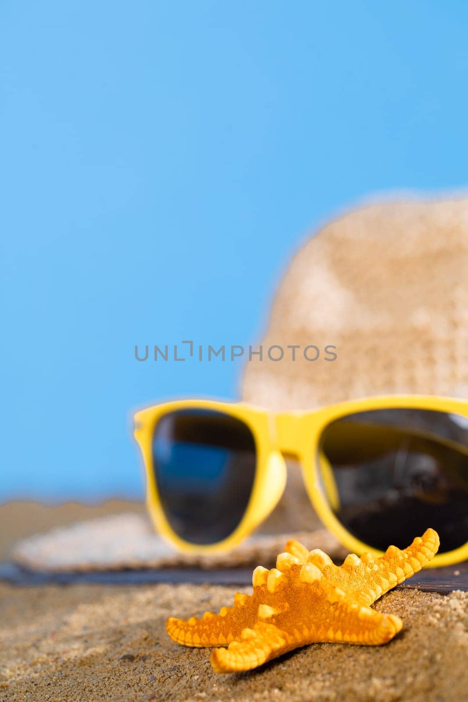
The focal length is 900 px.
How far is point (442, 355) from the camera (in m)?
0.323
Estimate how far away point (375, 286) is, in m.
0.373
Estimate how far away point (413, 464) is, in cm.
27.8
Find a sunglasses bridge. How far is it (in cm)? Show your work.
Pixel: (290, 431)
Edge pixels: (285, 456), (294, 412)
Size in pixels = √((294 − 285)² + (456 − 412)²) = 45 px
Actual size ≈ 1.5 cm
Distance from the camera = focal length × actual size ÷ size in pixels = 900 × 1.5 ÷ 45 = 30.0 cm
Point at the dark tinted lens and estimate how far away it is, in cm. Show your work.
Pixel: (203, 472)
Edge pixels: (197, 409), (208, 542)
Size in pixels = √((208 − 197)² + (542 − 409)²) = 133 px
Actual size ≈ 5.0 cm
Distance from the camera = focal length × actual size ÷ size in pixels = 900 × 5.0 ÷ 133 = 33.8 cm
